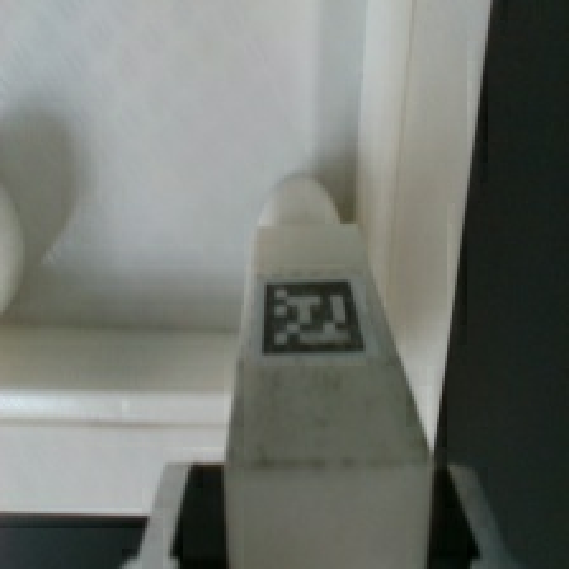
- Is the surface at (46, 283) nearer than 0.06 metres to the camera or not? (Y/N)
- N
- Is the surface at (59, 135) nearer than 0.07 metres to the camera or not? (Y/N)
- N
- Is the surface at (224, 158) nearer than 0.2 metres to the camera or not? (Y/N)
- Y
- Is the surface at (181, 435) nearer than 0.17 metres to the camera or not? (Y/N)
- Y
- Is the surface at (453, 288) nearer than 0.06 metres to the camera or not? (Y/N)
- N
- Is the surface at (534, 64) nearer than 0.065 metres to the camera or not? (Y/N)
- N
